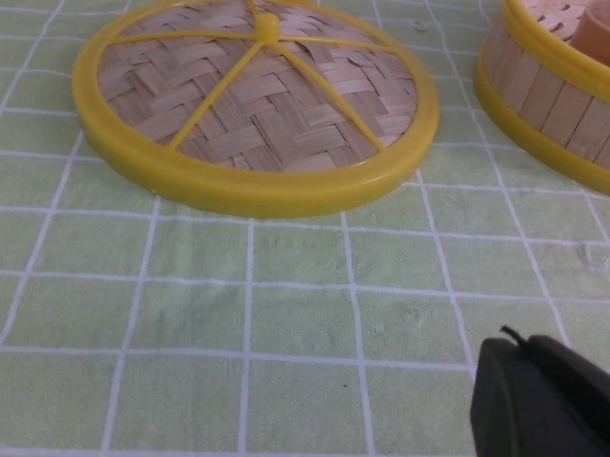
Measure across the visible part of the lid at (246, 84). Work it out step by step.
True span ≈ 18.8 cm
Opposite edges: (98, 79), (415, 91)
Apparent span = √((415 - 98)² + (91 - 79)²) = 317 px
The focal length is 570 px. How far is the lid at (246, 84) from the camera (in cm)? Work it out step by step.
Distance = focal length · true span / apparent span = 570 · 18.8 / 317 = 33.8 cm
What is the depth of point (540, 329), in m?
0.27
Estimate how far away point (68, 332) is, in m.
0.23
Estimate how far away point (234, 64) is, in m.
0.32
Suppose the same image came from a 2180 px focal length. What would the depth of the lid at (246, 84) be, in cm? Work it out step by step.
Distance = focal length · true span / apparent span = 2180 · 18.8 / 317 = 129.3 cm
